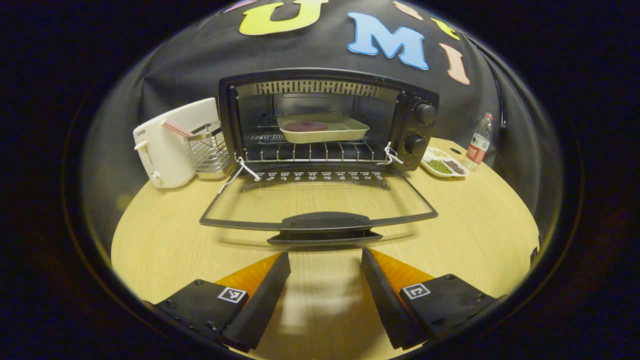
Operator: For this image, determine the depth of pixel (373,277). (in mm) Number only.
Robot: 98
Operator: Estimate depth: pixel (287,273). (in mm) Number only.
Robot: 125
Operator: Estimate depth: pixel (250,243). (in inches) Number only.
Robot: 6.7
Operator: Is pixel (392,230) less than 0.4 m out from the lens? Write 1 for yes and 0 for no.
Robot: 1
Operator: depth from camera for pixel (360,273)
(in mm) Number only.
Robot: 140
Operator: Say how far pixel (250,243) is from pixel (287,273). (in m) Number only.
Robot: 0.071
